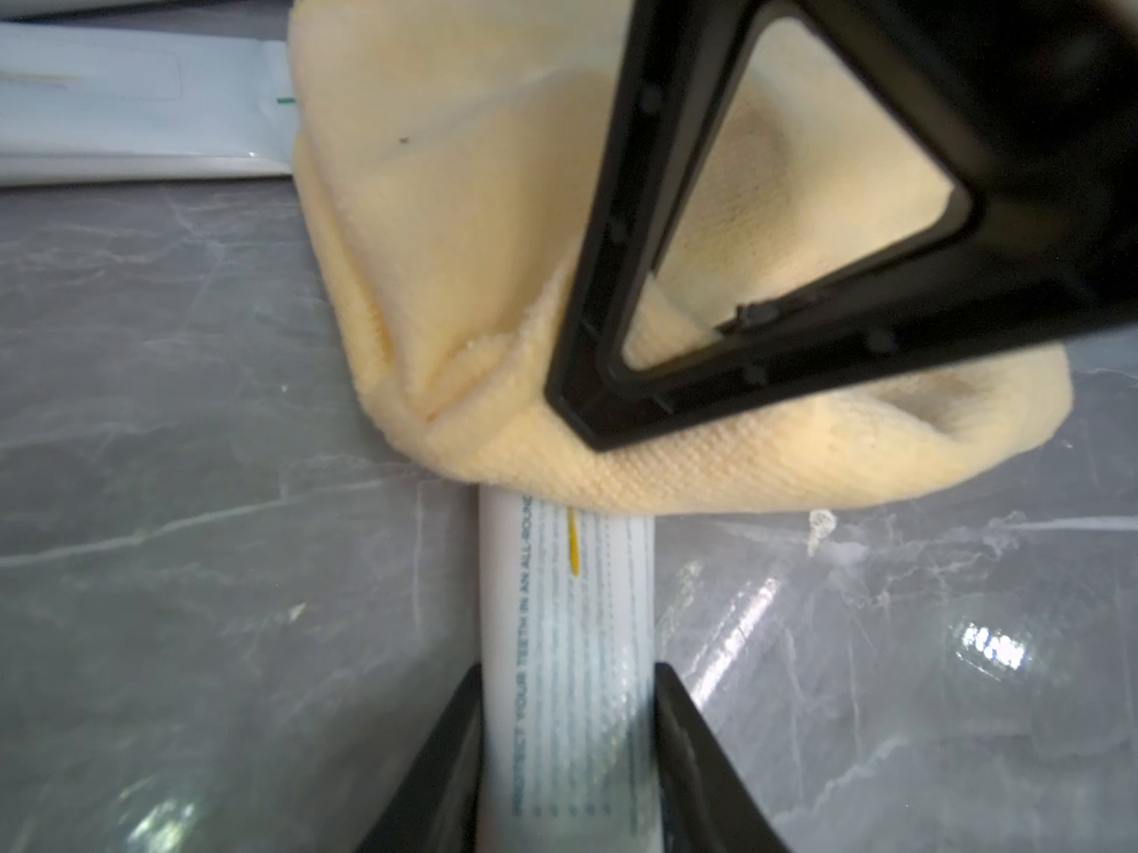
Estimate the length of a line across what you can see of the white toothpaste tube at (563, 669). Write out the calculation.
Physical size ≈ 3.1 cm
Edges: (482, 669), (652, 669)
Apparent size = 652 - 482 = 170 px
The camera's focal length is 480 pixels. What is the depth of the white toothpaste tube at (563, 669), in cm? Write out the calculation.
Distance from the camera = focal length × physical size / apparent size = 480 × 3.1 / 170 = 8.8 cm
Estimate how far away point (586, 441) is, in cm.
8.5
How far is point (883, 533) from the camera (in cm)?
13.3
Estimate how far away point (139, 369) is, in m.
0.10
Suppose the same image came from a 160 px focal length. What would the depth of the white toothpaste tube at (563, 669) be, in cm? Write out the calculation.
Distance from the camera = focal length × physical size / apparent size = 160 × 3.1 / 170 = 2.9 cm
